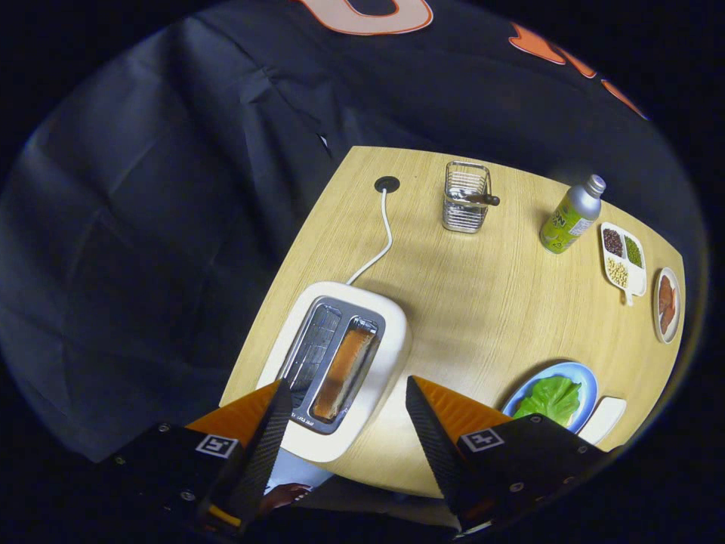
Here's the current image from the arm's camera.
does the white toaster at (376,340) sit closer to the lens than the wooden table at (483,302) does yes
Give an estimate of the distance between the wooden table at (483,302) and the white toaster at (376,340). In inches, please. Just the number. 9.3
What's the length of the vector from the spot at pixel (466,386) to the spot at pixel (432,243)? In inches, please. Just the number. 11.4
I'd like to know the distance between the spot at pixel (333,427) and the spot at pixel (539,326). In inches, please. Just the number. 14.2
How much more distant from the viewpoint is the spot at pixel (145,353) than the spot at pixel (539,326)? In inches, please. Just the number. 3.6
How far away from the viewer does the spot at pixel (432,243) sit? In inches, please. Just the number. 17.5
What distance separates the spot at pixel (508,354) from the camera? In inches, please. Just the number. 12.9
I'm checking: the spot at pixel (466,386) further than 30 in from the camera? no
